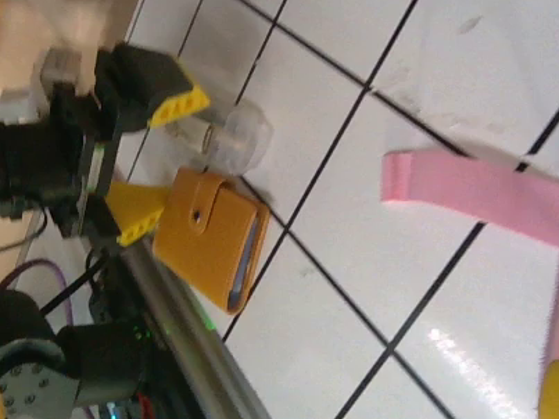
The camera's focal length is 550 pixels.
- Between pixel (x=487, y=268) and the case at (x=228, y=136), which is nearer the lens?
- pixel (x=487, y=268)
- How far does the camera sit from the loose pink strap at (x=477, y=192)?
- 25.3 centimetres
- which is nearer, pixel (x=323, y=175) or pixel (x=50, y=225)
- pixel (x=323, y=175)
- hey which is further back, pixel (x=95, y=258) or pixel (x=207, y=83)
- pixel (x=95, y=258)
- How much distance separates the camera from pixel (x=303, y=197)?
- 33.7 centimetres
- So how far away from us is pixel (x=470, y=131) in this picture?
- 25.9 centimetres
